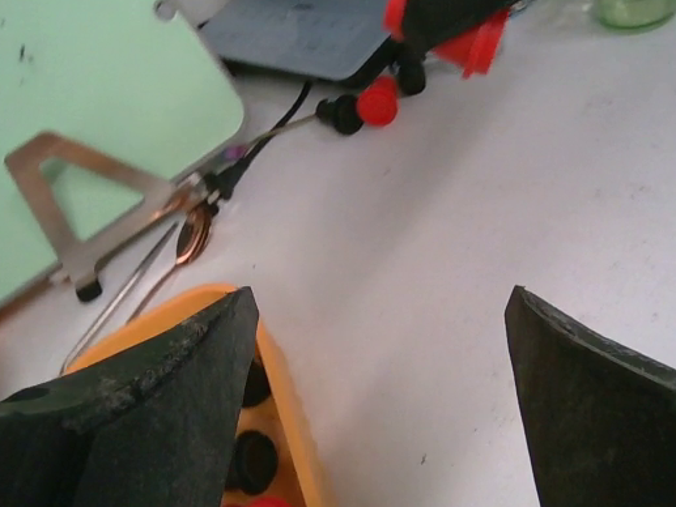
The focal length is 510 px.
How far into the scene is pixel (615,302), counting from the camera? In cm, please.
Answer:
29.4 cm
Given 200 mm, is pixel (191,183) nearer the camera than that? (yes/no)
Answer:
no
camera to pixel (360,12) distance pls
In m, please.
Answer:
0.502 m
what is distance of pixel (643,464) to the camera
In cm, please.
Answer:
7.6 cm
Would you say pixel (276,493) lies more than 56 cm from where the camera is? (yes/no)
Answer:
no
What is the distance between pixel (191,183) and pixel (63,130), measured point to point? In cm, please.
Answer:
11.2 cm
